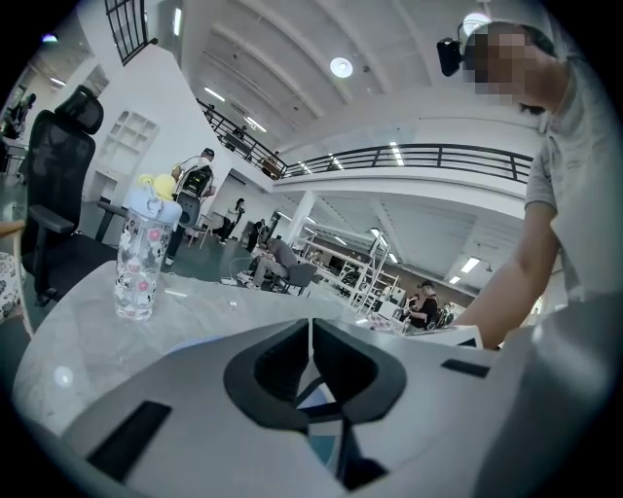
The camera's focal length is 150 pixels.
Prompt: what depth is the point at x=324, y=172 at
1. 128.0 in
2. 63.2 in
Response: 1.

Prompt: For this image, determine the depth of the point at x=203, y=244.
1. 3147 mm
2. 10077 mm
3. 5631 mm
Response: 1.

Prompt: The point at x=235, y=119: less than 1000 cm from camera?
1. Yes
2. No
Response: 1.

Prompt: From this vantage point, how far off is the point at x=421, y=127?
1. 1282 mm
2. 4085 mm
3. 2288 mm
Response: 3.

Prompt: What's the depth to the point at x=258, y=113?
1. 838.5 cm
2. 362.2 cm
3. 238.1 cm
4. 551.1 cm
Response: 4.

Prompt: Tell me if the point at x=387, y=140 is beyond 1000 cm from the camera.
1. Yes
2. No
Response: 2.

